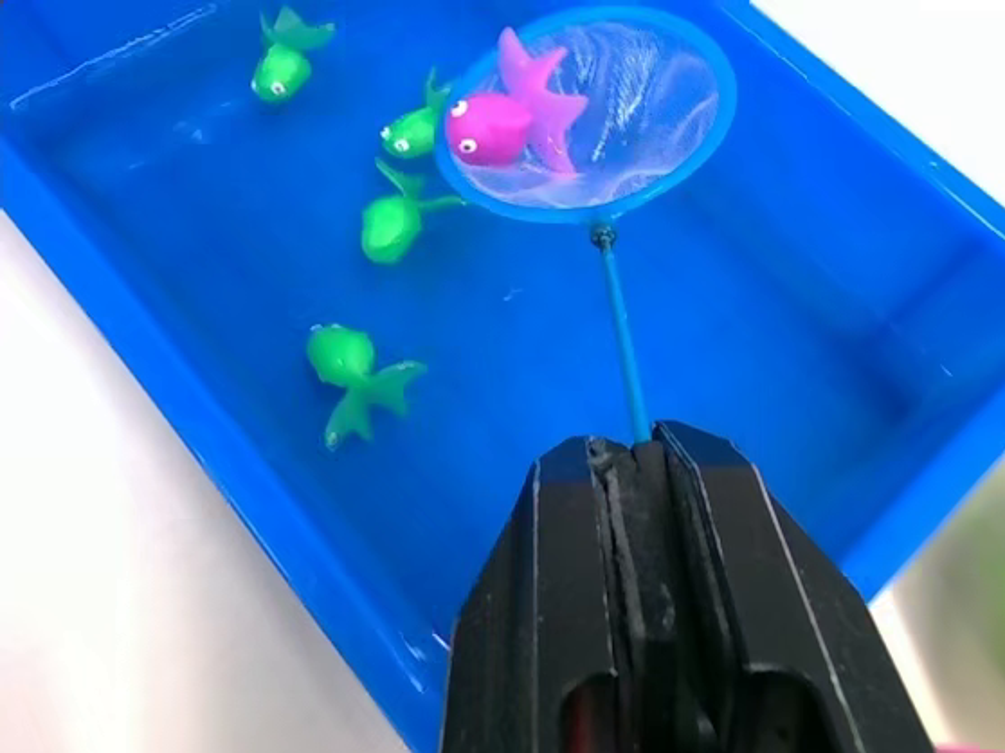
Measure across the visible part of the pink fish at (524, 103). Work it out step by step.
Physical size ~ 2.7 cm
Edge pixels: (474, 94), (580, 114)
Apparent size = sqrt((580 - 474)**2 + (114 - 94)**2) = 108 px
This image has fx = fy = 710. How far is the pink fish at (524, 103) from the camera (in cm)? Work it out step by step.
Depth = focal length * physical size / apparent size = 710 * 2.7 / 108 = 17.8 cm
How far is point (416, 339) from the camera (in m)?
0.21
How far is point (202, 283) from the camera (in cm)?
21.8
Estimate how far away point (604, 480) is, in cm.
7.7
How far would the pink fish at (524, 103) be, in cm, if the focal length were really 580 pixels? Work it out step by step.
Depth = focal length * physical size / apparent size = 580 * 2.7 / 108 = 14.5 cm
